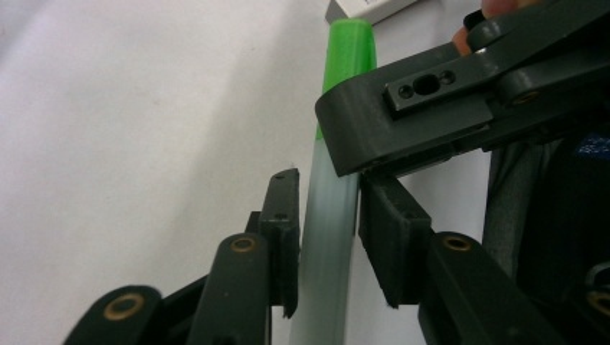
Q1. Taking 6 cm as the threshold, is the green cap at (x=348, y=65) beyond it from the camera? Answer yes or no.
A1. yes

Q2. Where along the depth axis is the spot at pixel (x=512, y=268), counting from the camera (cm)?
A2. 23.7 cm

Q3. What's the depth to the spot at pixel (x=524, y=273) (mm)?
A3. 234 mm

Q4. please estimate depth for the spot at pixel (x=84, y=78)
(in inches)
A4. 5.9 in

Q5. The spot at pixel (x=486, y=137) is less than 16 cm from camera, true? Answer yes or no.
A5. yes

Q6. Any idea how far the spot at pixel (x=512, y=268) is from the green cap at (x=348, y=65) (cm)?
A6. 22.9 cm

